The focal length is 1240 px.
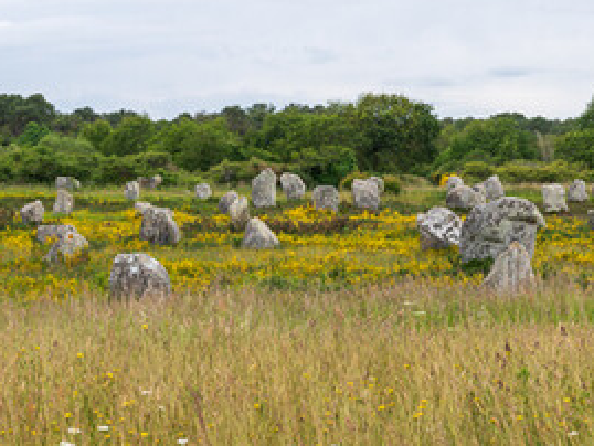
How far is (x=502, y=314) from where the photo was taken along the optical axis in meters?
11.5

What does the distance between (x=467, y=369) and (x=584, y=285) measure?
37.0ft

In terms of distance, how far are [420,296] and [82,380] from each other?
769cm

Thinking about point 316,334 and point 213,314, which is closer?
point 316,334

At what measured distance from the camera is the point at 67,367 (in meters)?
6.88

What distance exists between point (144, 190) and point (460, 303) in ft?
147

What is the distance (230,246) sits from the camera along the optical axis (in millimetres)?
28424

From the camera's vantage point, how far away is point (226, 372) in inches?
251

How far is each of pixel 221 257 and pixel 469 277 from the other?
6222 mm

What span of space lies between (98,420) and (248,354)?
5.78 ft

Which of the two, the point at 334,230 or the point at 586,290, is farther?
the point at 334,230

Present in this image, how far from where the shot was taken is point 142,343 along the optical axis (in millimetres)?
7997

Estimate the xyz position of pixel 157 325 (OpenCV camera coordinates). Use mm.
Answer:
(-1018, 766, 9445)

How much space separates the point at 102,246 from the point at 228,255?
3.46 meters

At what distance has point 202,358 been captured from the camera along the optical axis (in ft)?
23.5

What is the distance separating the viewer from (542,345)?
7.11 meters

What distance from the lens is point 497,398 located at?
5481mm

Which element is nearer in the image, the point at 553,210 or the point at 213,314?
the point at 213,314

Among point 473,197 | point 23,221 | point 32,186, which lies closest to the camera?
point 23,221

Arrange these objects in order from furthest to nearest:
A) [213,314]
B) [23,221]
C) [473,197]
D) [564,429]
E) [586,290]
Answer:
1. [473,197]
2. [23,221]
3. [586,290]
4. [213,314]
5. [564,429]

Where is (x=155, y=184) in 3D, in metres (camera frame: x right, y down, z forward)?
(-6.55, -1.82, 59.80)

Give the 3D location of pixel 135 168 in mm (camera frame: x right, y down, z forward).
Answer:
(-8620, -2945, 69072)

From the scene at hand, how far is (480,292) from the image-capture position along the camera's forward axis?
49.2ft
